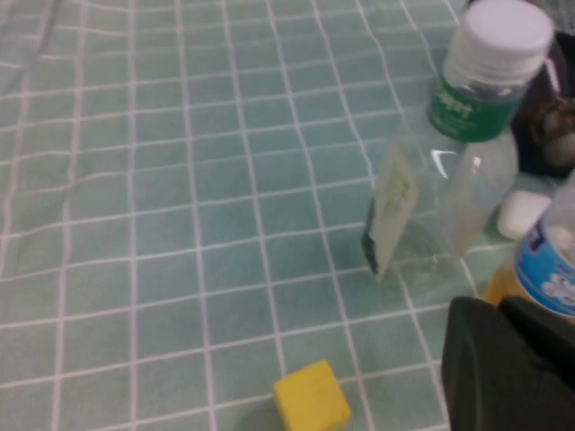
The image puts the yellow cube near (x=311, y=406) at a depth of 30.5cm.
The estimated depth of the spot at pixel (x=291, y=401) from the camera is 30.6cm.
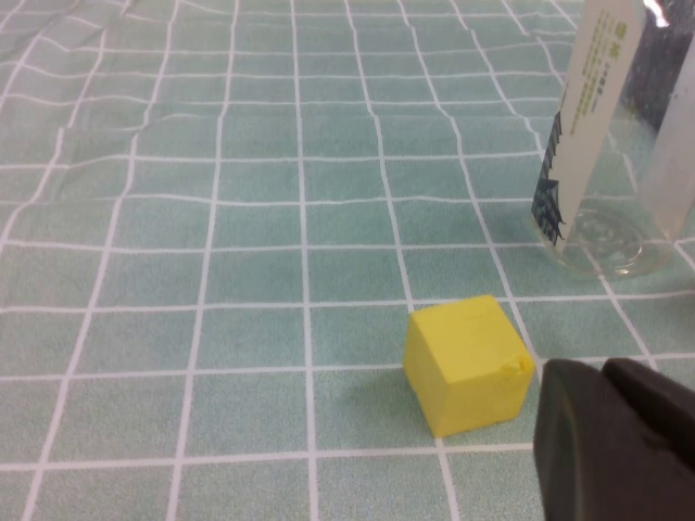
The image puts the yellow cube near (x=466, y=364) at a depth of 22.7cm.
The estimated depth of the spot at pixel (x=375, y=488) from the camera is 23.1cm.
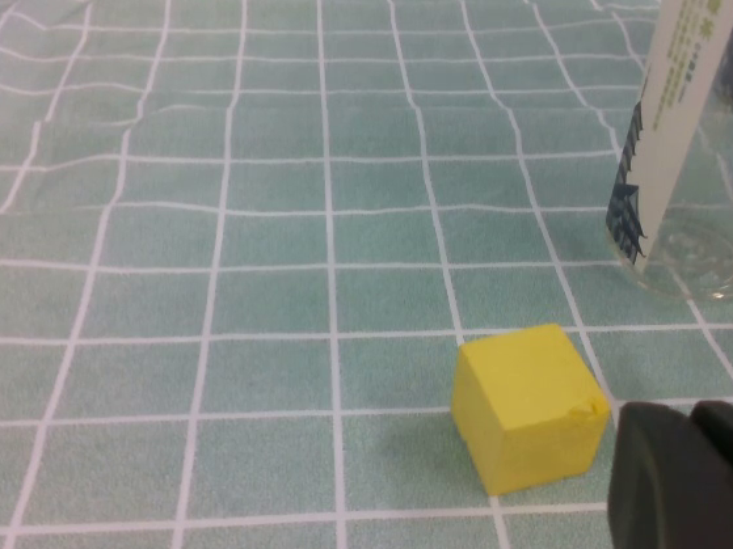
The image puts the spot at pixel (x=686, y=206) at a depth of 30.6cm.
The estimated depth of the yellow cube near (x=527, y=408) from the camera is 22.5cm.
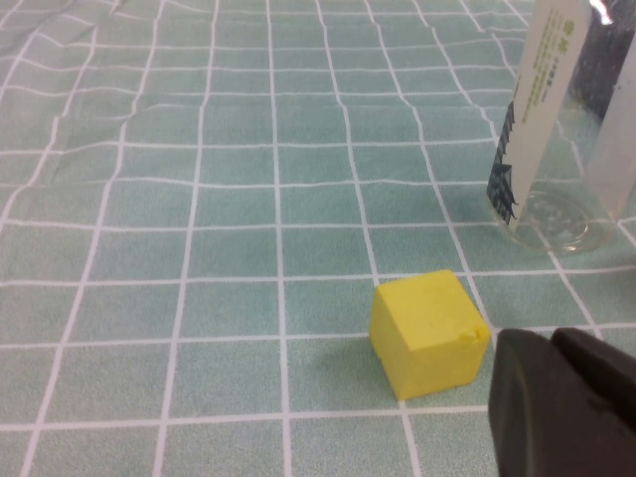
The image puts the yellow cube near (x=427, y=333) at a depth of 22.7cm.
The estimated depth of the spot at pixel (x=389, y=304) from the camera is 23.7cm.
